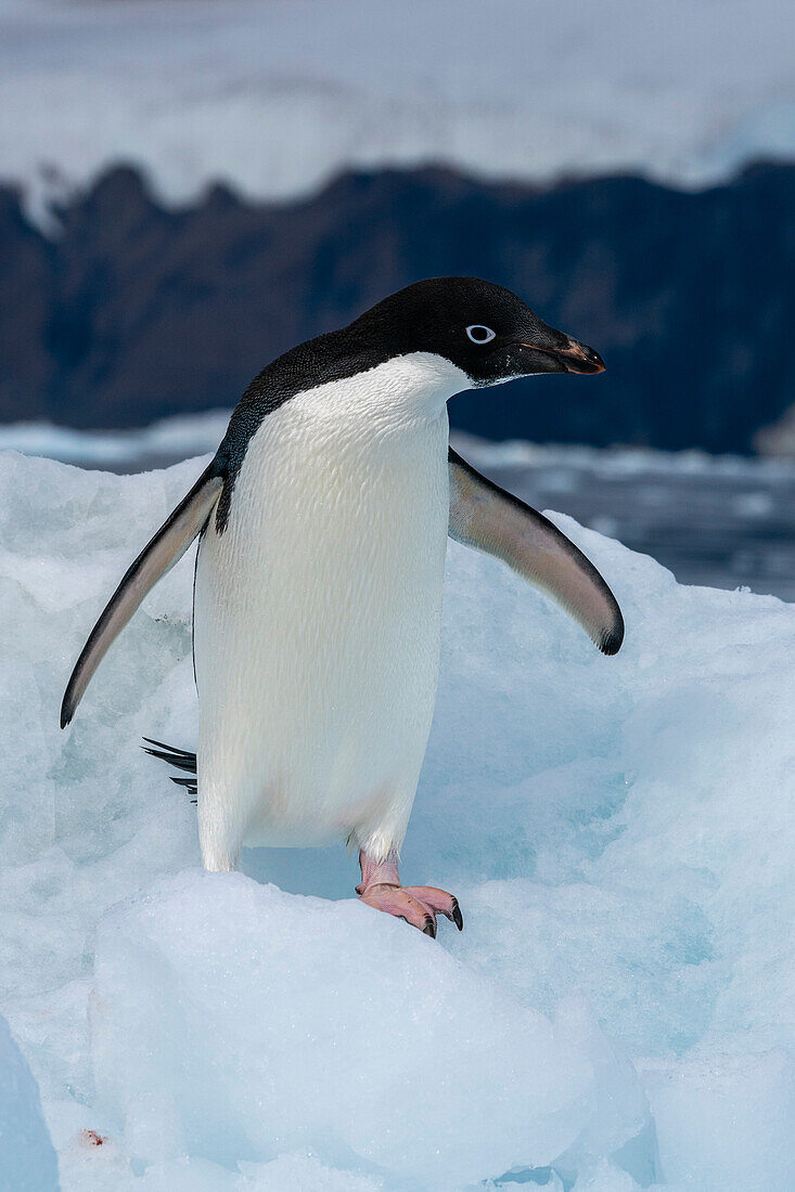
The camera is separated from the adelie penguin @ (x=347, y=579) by 149 centimetres.
